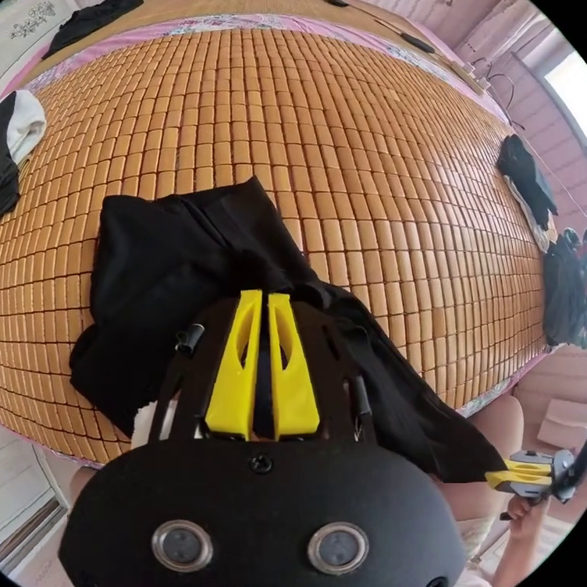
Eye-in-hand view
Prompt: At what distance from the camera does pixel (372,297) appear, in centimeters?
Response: Close to 25.0 cm.

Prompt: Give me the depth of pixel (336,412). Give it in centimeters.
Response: Approximately 6.4 cm.

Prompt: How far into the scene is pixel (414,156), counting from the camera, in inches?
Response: About 11.9 in.

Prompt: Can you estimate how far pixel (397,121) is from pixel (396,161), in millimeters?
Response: Estimated: 117 mm.

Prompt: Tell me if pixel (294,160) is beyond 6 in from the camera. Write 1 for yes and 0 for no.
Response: 1

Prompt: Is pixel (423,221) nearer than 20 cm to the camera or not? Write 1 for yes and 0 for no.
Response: 0

